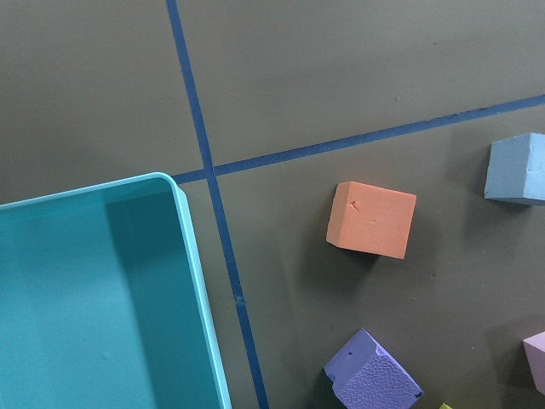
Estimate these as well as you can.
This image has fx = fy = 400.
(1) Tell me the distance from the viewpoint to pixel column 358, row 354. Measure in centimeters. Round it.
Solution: 38 cm.
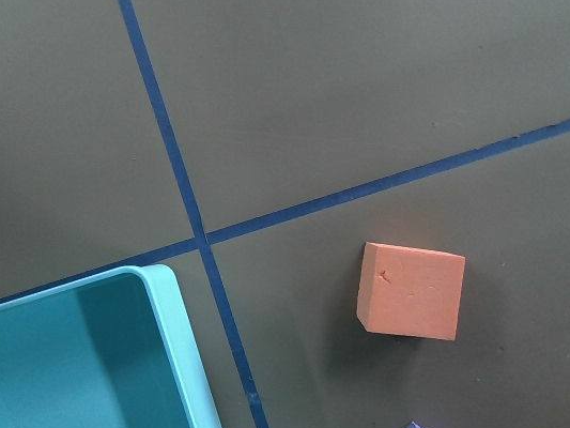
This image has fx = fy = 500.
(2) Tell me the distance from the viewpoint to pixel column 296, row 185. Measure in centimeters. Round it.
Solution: 40 cm.
